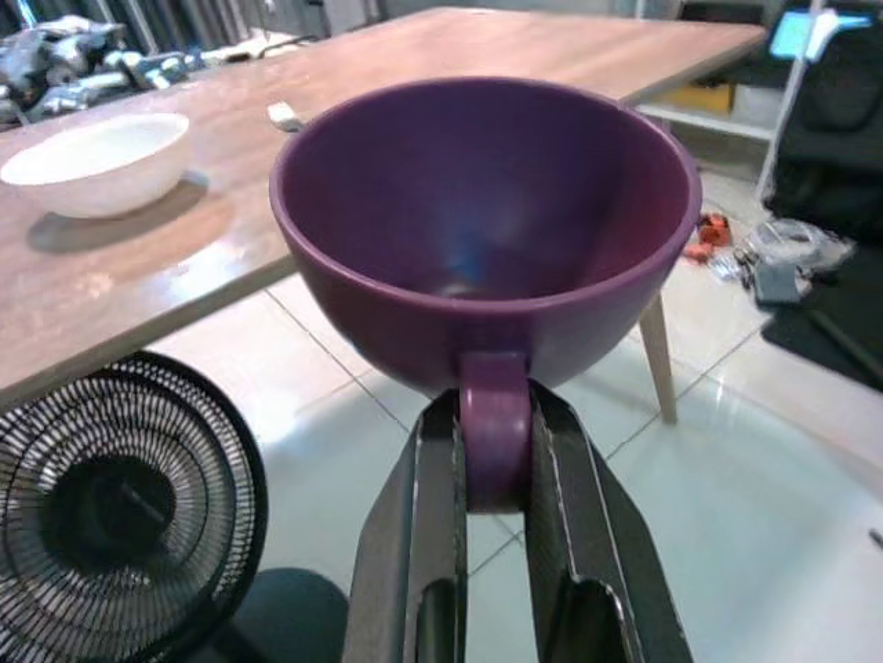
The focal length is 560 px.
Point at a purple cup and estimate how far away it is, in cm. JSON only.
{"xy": [483, 228], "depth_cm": 17.5}
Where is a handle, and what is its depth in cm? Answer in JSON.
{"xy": [494, 397], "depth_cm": 9.1}
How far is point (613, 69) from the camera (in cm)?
59.1
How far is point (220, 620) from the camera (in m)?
0.542
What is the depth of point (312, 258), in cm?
10.0
